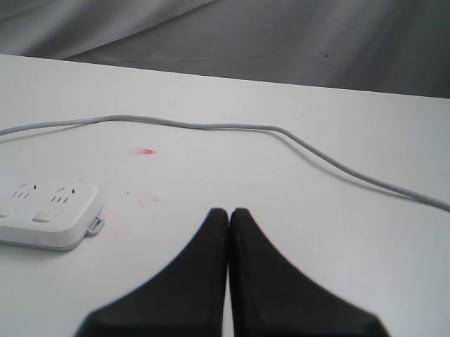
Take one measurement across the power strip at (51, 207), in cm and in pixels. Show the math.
Real size ≈ 7.2 cm
Opposite edges: (47, 249), (54, 180)
Size in the image = sqrt((54 - 47)^2 + (249 - 180)^2) = 69 px
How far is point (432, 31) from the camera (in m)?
1.086
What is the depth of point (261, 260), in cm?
8.2
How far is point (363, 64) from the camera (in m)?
1.186
